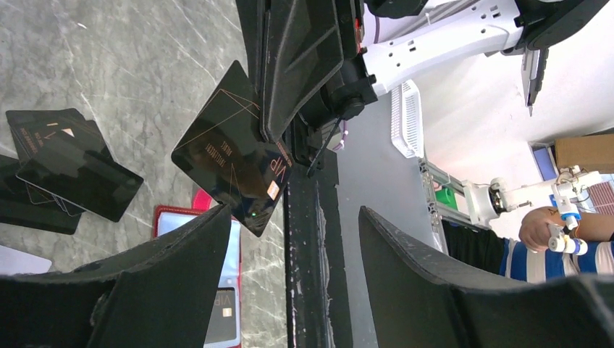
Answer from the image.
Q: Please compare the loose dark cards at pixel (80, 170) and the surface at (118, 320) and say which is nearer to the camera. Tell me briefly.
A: The surface at (118, 320) sits closer.
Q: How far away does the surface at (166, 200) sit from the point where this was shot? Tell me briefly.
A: I'd say 341 mm.
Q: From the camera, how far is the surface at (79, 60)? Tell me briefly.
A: It's about 321 mm away.
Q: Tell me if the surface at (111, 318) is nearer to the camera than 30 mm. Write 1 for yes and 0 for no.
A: 0
